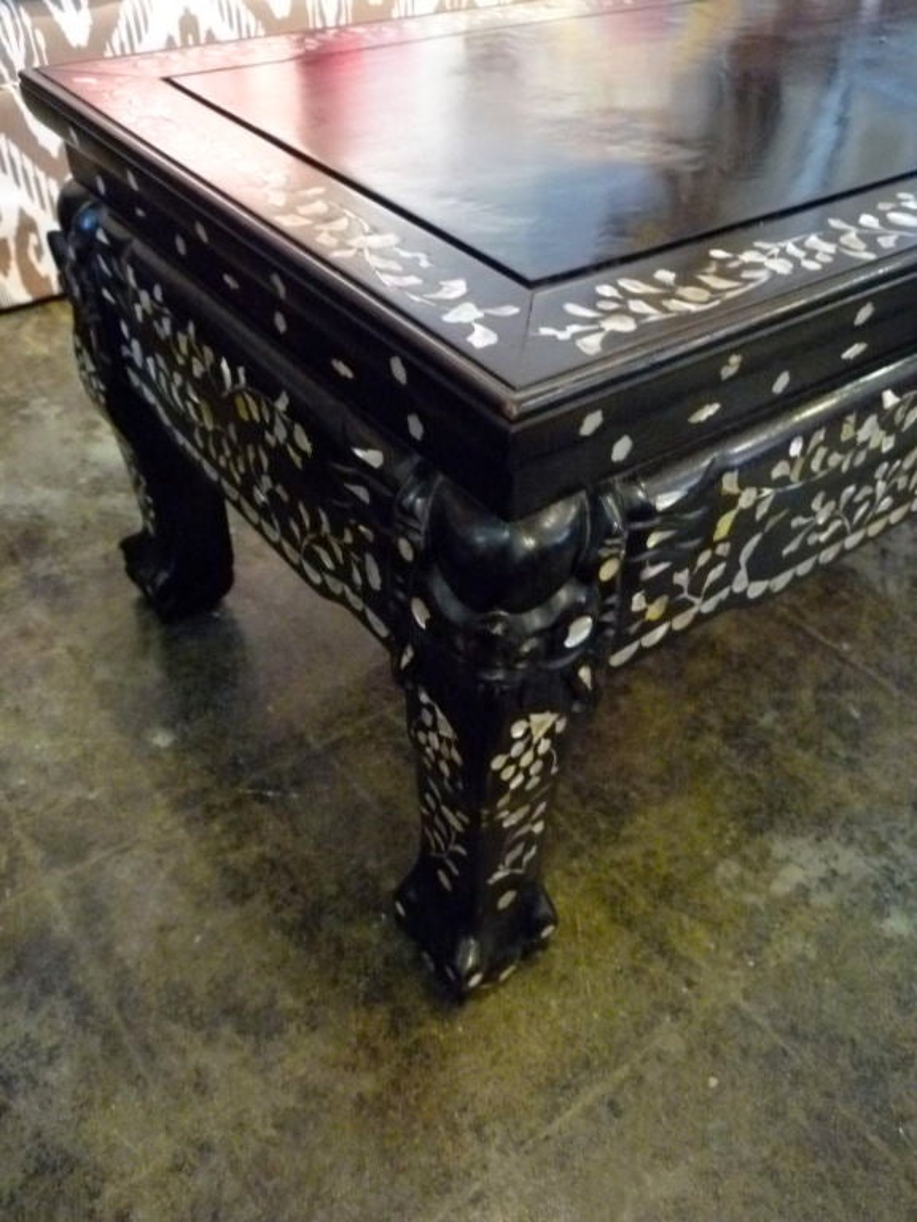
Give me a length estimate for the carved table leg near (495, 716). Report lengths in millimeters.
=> about 310 mm
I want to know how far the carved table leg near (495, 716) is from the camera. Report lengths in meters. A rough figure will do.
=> about 1.03 m
